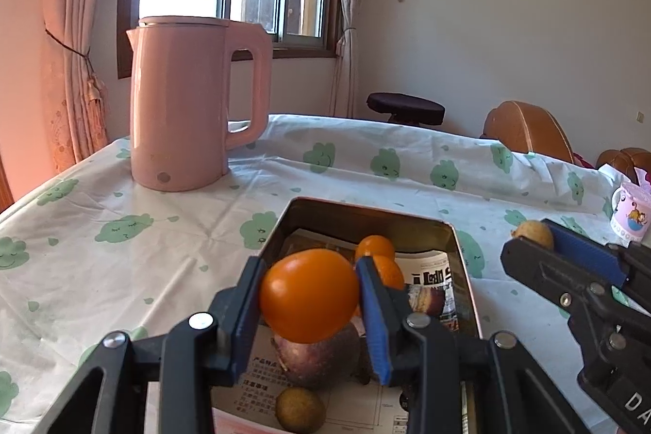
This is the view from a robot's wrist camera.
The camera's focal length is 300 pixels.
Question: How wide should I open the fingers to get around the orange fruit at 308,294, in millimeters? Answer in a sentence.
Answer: The width of the orange fruit at 308,294 is 36 mm.

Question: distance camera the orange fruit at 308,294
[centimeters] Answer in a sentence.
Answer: The camera sees the orange fruit at 308,294 at a depth of 9.5 cm.

